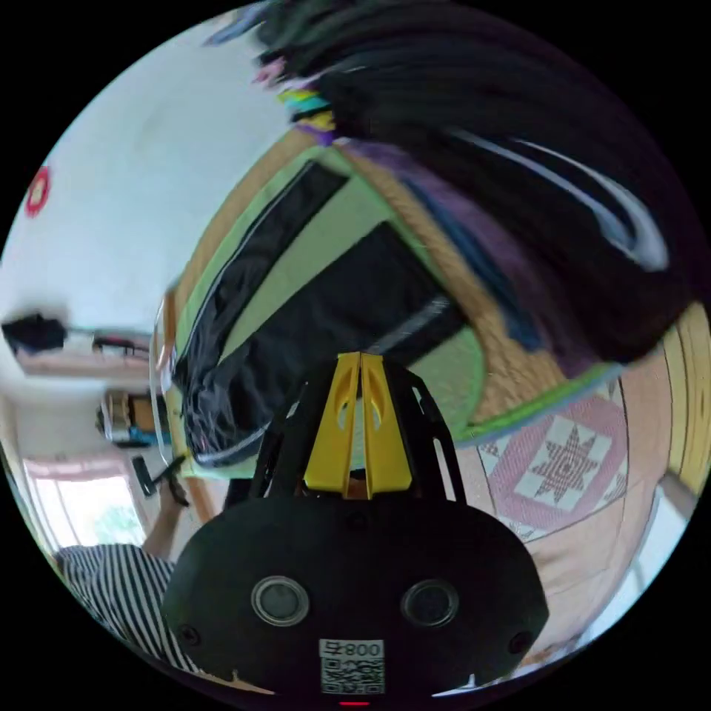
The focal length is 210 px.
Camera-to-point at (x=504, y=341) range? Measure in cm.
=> 21
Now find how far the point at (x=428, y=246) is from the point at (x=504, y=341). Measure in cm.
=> 16
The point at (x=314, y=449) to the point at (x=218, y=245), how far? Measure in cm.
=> 89
